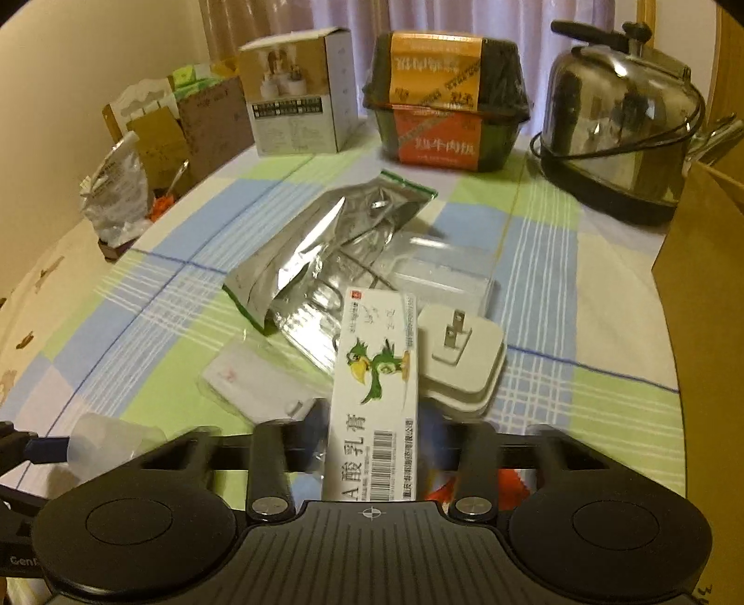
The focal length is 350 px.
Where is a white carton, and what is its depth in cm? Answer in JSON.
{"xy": [370, 456], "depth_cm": 13.7}
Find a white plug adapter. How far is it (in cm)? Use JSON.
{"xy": [461, 349], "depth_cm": 19.3}
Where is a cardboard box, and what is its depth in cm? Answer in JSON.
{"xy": [298, 78], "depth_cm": 37.3}
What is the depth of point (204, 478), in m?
0.06
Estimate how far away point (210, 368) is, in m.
0.22
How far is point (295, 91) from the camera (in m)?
0.39
